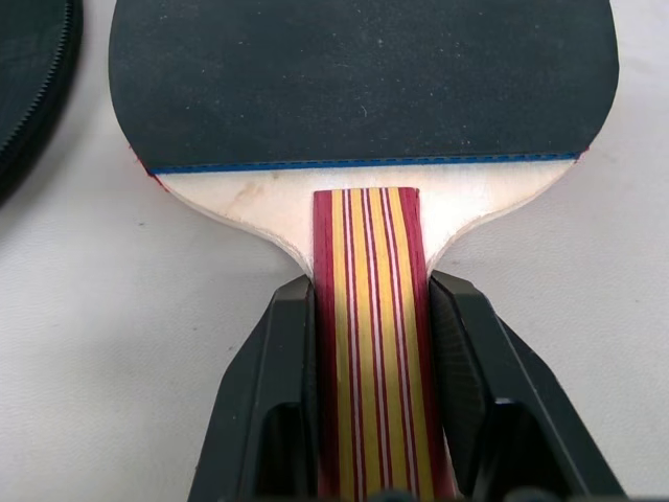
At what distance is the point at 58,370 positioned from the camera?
0.10m

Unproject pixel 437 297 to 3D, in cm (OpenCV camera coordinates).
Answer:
(2.1, 0.9, 8.2)

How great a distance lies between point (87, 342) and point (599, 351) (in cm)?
13.4

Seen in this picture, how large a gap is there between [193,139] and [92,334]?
0.06m

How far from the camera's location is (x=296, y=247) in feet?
0.31

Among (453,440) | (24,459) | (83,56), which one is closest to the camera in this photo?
(453,440)

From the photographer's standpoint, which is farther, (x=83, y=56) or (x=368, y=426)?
(x=83, y=56)

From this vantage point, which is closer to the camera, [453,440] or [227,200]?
[453,440]

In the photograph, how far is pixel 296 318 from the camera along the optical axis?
7.2cm

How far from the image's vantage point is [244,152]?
0.337ft

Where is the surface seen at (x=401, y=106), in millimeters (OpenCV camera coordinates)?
(19, -38, 107)

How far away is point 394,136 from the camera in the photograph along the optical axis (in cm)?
10.5

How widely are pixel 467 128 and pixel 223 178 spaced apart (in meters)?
0.06

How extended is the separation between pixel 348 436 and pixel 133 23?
0.12m

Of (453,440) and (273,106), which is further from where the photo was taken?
(273,106)

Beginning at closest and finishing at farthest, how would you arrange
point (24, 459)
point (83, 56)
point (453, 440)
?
point (453, 440), point (24, 459), point (83, 56)

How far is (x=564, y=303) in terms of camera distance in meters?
0.11

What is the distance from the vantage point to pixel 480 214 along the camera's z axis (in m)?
0.10

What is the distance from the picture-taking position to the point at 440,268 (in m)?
0.12

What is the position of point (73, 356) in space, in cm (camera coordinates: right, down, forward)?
(-6.6, 2.7, 10.3)

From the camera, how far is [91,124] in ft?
0.42

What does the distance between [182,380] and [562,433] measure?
3.32 inches
